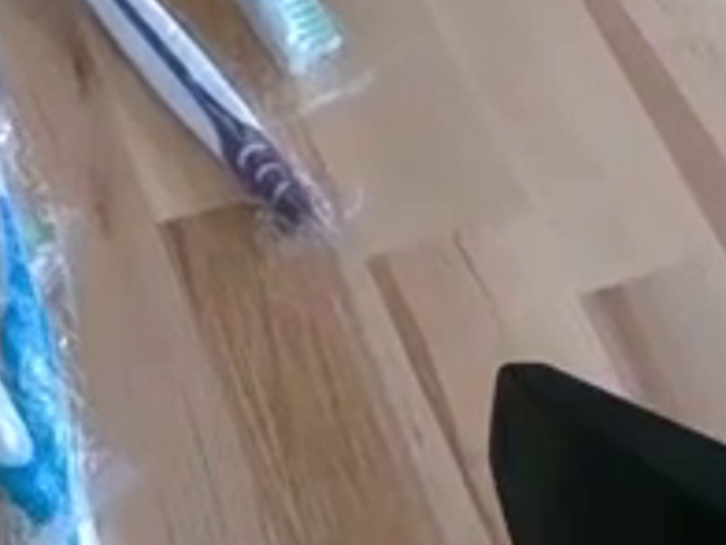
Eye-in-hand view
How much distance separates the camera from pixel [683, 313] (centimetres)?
approximately 30.9 cm
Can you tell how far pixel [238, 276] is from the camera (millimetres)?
approximately 273 mm
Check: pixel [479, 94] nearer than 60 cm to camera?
yes
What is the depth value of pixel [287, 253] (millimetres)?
approximately 279 mm
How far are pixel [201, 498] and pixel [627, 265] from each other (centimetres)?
approximately 12.2 cm
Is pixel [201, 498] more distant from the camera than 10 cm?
yes
